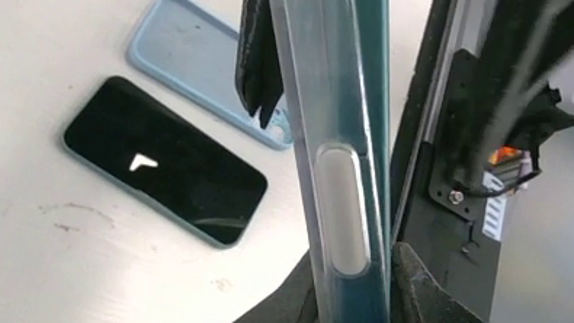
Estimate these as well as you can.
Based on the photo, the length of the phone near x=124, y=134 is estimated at 142 mm.
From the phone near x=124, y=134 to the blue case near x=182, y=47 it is 88 mm.
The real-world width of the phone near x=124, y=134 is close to 68 mm.
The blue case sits 448 mm from the camera.
